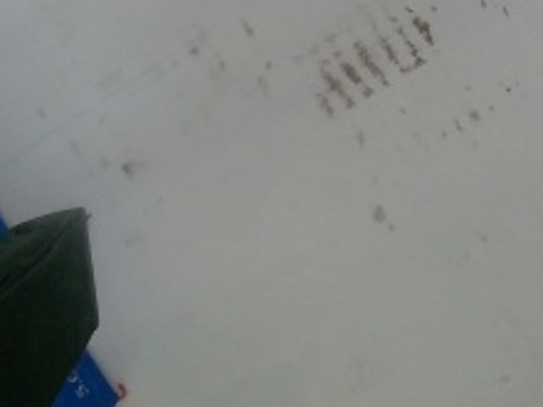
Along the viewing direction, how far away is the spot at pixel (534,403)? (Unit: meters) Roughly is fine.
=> 0.32
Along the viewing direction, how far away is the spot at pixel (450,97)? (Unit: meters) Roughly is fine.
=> 0.29
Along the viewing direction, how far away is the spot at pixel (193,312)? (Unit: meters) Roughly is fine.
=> 0.32
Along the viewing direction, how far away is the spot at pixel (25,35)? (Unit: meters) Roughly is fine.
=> 0.30
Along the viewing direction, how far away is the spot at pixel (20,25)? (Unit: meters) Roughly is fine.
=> 0.30
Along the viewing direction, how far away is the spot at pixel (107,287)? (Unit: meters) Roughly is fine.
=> 0.32
